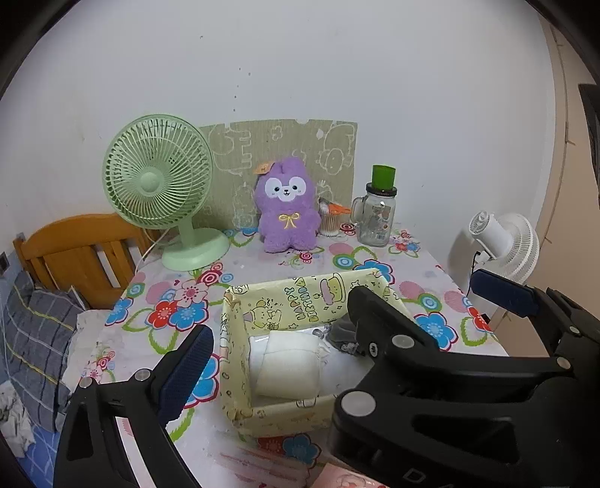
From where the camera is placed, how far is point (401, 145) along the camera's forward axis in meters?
0.537

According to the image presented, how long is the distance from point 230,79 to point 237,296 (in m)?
0.499

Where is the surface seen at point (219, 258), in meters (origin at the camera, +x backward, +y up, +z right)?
(-0.491, 0.008, -0.183)

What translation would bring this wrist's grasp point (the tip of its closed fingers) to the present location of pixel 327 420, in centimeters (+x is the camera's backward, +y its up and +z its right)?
(-5.3, -11.7, 2.5)

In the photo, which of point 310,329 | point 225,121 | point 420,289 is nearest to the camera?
point 310,329

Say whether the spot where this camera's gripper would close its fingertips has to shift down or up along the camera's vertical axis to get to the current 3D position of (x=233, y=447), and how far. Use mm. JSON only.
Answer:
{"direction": "down", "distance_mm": 148}

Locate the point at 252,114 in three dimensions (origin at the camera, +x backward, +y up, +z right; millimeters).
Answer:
(-459, 352, -119)

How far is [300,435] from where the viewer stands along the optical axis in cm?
20.2

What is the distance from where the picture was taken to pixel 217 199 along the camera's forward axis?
22.31 inches

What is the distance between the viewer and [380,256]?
497 millimetres

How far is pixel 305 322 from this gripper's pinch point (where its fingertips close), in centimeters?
18.1

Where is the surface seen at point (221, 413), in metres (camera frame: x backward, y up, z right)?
(-0.219, -0.179, -0.097)

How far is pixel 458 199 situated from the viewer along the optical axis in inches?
25.44

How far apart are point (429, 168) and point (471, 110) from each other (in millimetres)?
280

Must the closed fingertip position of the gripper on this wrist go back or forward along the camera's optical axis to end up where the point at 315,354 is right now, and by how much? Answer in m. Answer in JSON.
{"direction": "forward", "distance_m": 0.133}

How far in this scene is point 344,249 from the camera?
0.523 meters

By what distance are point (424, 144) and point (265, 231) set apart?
51.5 cm

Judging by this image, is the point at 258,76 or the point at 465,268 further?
the point at 465,268

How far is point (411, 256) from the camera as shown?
500 mm

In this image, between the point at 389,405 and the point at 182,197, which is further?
the point at 182,197

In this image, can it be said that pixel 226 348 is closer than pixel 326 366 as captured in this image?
Yes

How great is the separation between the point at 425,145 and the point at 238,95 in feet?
1.718

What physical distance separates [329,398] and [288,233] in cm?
37.8

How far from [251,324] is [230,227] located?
0.394 meters

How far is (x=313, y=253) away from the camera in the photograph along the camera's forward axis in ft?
1.663

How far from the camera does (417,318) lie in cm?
34.2

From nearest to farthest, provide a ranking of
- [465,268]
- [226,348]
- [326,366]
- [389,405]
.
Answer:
[389,405] < [226,348] < [326,366] < [465,268]
